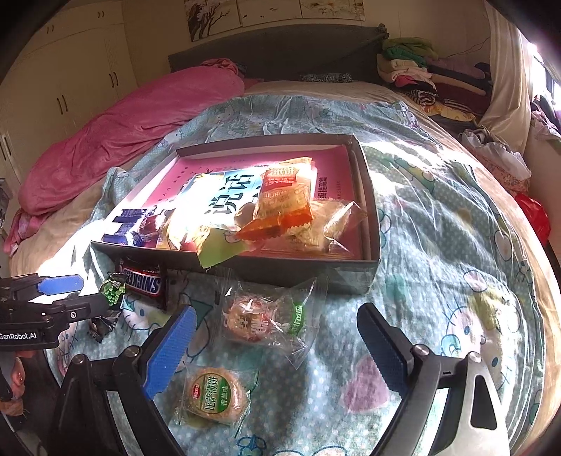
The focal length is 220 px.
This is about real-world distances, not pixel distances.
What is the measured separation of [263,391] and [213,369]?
0.035m

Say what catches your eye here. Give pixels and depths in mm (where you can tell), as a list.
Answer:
- shallow dark box [371, 196]: 169 mm
- rumpled teal cartoon-print quilt [438, 228]: 172 mm
- pink duvet [133, 126]: 492 mm
- round green-label cake [214, 394]: 98 mm
- red bag [533, 214]
- orange packet [286, 200]: 122 mm

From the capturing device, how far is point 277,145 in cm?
29.8

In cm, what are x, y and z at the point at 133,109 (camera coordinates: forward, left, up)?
(50.1, 49.6, 46.5)

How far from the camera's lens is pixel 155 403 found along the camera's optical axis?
0.105 m

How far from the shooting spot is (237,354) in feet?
0.436

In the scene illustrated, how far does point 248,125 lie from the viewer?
44.3 cm

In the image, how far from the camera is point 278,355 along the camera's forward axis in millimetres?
128

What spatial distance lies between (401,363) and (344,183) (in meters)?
0.200

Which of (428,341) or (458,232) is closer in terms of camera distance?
(428,341)

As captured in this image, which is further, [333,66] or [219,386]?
[333,66]

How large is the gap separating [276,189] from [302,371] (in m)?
0.115

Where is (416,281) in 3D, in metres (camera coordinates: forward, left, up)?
(0.144, -0.110, -0.028)

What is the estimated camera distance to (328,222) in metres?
0.143

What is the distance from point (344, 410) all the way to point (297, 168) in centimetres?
16.9

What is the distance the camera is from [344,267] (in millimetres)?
125

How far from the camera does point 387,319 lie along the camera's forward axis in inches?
5.11

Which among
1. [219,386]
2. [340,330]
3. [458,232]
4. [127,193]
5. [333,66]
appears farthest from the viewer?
[333,66]
